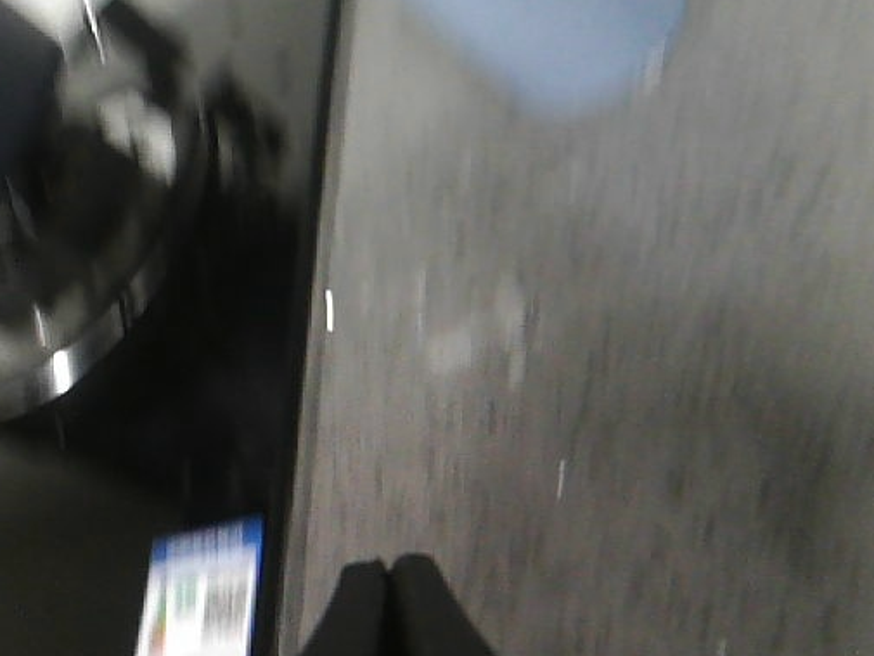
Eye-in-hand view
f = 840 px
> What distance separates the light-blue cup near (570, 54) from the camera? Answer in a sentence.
Seen from the camera, the light-blue cup near (570, 54) lies at a depth of 0.220 metres.
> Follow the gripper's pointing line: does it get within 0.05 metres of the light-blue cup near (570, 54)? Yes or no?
no
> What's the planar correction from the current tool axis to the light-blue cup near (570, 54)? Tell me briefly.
Shift 0.047 metres right and 0.075 metres up.
